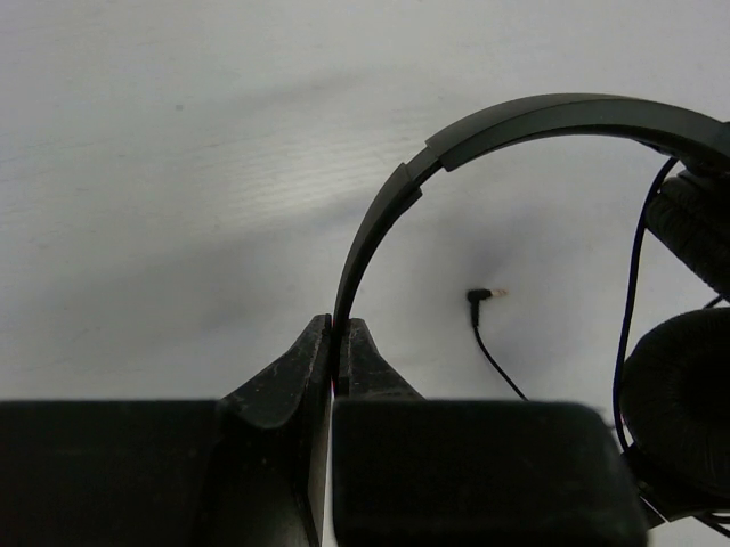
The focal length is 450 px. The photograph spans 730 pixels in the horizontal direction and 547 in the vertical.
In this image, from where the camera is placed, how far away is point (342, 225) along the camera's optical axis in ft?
0.84

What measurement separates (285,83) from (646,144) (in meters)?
0.19

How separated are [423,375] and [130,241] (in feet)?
0.60

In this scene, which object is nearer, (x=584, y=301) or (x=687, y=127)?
(x=687, y=127)

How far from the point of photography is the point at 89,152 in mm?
227

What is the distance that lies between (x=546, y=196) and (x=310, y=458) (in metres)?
0.25

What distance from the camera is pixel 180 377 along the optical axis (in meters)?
0.25

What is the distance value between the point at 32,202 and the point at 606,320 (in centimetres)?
34.3

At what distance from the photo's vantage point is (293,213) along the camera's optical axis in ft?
0.82

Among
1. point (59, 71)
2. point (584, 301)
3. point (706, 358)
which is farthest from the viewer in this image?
point (584, 301)

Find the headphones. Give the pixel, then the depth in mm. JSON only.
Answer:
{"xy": [548, 114], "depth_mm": 102}

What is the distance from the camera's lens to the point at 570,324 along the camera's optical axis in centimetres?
28.9

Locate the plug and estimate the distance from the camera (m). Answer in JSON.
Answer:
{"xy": [481, 295], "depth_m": 0.276}

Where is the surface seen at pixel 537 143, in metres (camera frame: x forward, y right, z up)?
(0.272, 0.111, 0.082)

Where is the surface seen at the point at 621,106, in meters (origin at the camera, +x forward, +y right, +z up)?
(0.102, 0.061, 0.039)

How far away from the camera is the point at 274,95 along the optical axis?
0.789ft

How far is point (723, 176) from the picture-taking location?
0.371ft

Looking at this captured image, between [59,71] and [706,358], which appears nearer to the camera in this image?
[706,358]

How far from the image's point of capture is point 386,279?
263 mm
